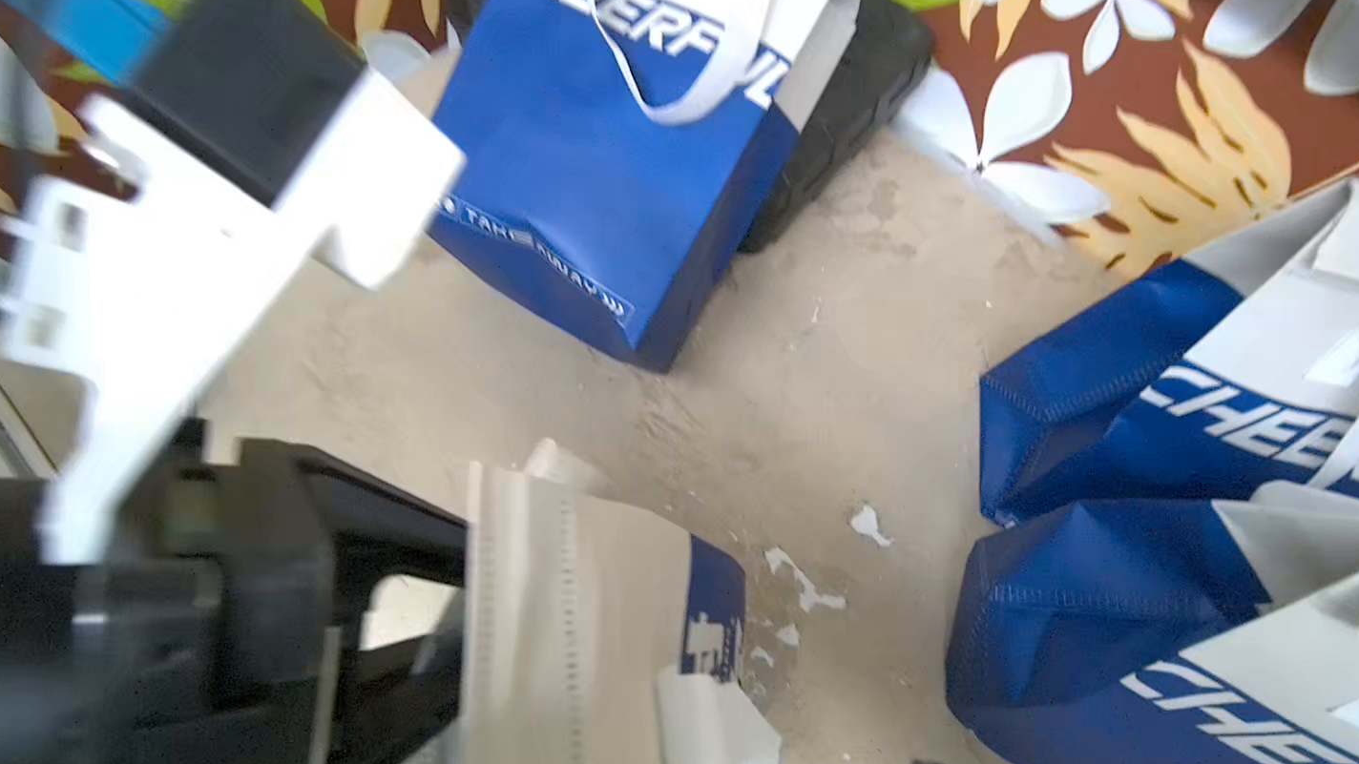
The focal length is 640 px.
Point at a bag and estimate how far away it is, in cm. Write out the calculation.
Pixel: (668, 12)
Endpoints: (480, 12), (779, 169)
Apparent span = sqrt((779 - 480)**2 + (169 - 12)**2) = 338 px
Real span ~ 21.6 cm
Depth = focal length * real span / apparent span = 640 * 21.6 / 338 = 40.9 cm
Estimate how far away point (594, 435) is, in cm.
47.4
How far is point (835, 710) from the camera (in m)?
0.412
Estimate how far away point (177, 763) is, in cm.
8.9
